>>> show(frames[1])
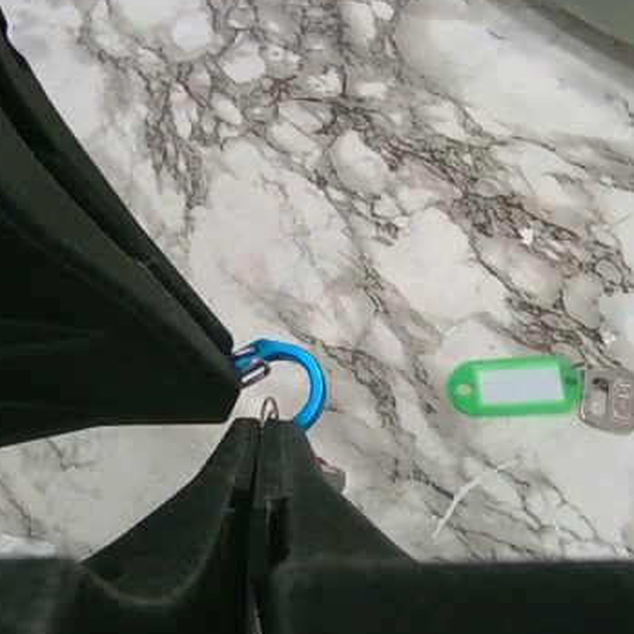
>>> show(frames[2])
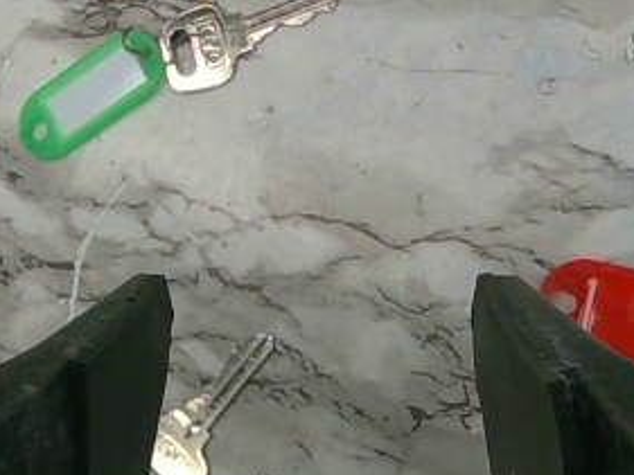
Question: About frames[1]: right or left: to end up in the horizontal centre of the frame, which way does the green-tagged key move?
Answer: left

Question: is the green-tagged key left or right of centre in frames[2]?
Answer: left

